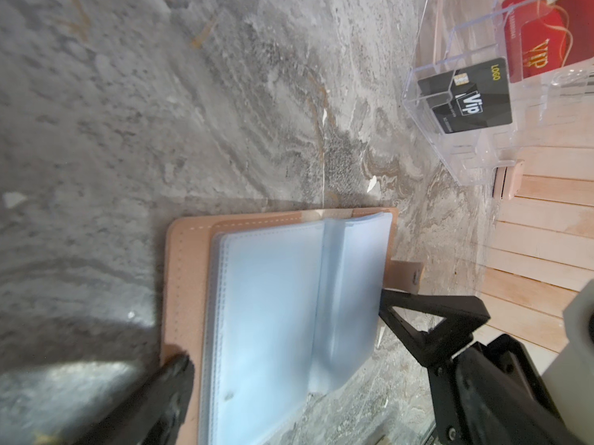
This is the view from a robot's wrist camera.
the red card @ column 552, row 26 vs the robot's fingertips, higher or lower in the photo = higher
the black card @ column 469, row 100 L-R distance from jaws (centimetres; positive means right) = 11.1
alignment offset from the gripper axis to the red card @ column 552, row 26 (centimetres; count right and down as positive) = 15.3, -10.9
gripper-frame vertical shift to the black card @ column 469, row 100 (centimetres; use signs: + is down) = -6.4
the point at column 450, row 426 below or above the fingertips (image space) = below
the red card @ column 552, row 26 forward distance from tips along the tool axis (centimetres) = 15.1
